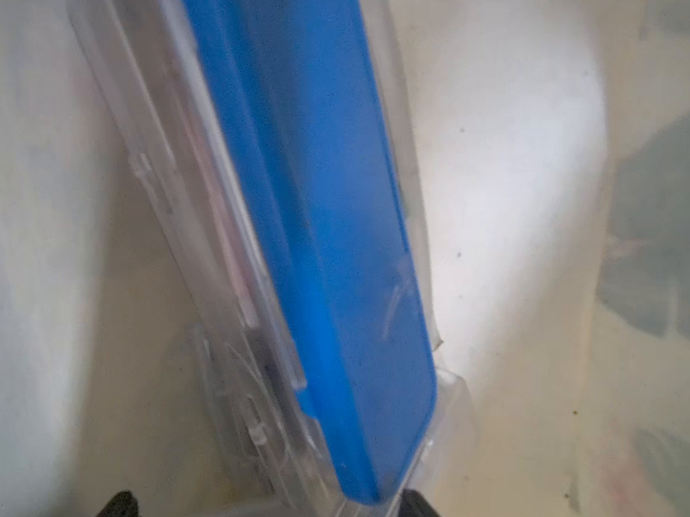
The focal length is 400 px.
Depth check: which is nearer the camera, the spot at (299, 170) or the spot at (375, 171)?
the spot at (299, 170)
If I'm looking through this camera, how far away is the spot at (27, 62)? Measure in meters.
0.068m
Estimate the camera's range to the spot at (340, 188). Measure in meters.
0.096m
The spot at (48, 171) is less than 0.1m from camera, true?
yes
How far back from the lens is the spot at (116, 514)? Measure in meters.
0.073m
What's the depth of the spot at (54, 242) in this frame? Measure in meters.
0.077m
